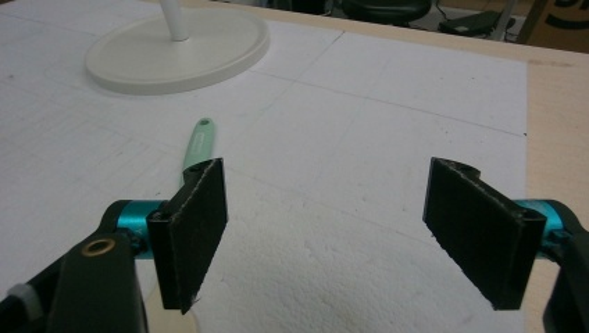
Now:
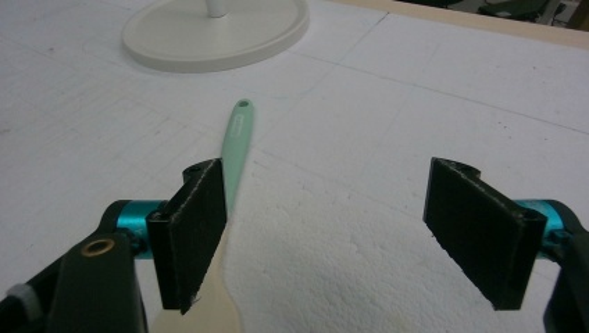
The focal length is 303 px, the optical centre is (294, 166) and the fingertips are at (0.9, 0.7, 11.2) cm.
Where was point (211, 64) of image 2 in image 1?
[174, 86]
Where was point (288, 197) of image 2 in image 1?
[246, 208]
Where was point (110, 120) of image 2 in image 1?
[72, 143]
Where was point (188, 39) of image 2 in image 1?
[151, 62]
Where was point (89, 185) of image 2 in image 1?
[49, 209]
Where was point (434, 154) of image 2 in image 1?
[384, 161]
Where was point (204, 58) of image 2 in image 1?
[167, 81]
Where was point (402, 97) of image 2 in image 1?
[354, 109]
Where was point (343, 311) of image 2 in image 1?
[296, 311]
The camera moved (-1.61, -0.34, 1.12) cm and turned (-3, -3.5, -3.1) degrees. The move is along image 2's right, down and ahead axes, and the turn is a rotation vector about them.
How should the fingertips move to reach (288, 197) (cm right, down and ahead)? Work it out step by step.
Match in image 1: (246, 208)
Lens distortion: small
Corrected for the turn = (246, 208) rotated by (3, 3.5, 3.1) degrees = (263, 190)
Disparity in x = 263 - 288 = -25 px
Pixels from centre = 263 - 294 = -31 px
Depth = (focal length * move right - pixels from centre * move ahead) / disparity = (303 * (-1.61) - (-31) * 1.12) / (-25) = (-487.83 - (-34.72)) / (-25) = -453.11 / (-25) = 18.1 cm
Right of the camera = (x - centre x) * depth / focal length = (288 - 294) * 18.1 / 303 = -0.4 cm
Down from the camera = (y - centre y) * depth / focal length = (197 - 166) * 18.1 / 303 = 1.9 cm
From the fingertips = (right, down, depth) - fingertips = (-0.4, 1.9, 18.1) - (0.9, 0.7, 11.2) = (-1.3, 1.2, 6.9) cm
Is that point where the fingertips would close? no
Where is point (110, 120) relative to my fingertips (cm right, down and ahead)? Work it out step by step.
Match in image 1: (72, 143)
Lens distortion: small, but the shift is too small to rely on once the turn is undone
Estimated depth ≈ 24.1 cm
Right of the camera = (x - centre x) * depth / focal length = (110 - 294) * 24.1 / 303 = -14.6 cm
Down from the camera = (y - centre y) * depth / focal length = (120 - 166) * 24.1 / 303 = -3.7 cm
From the fingertips = (right, down, depth) - fingertips = (-14.6, -3.7, 24.1) - (0.9, 0.7, 11.2) = (-15.5, -4.4, 12.9) cm
Is that point where the fingertips would close? no
